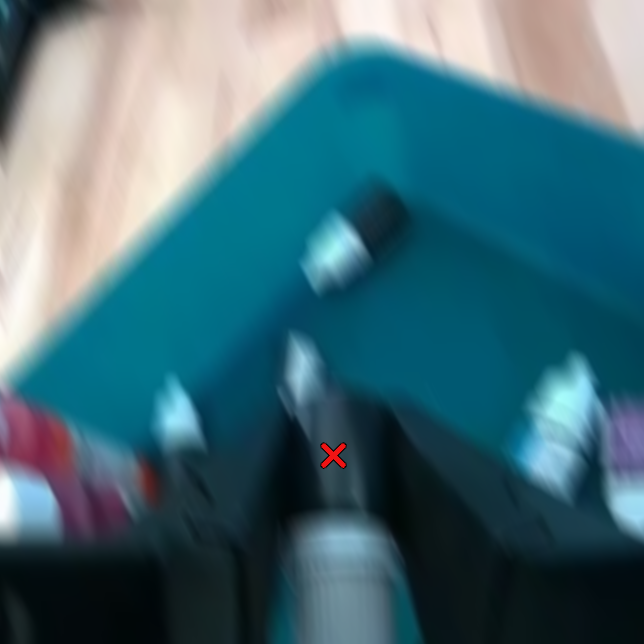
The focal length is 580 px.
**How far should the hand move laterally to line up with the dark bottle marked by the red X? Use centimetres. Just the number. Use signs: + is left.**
0.3

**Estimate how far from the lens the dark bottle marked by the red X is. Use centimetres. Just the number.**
9.1

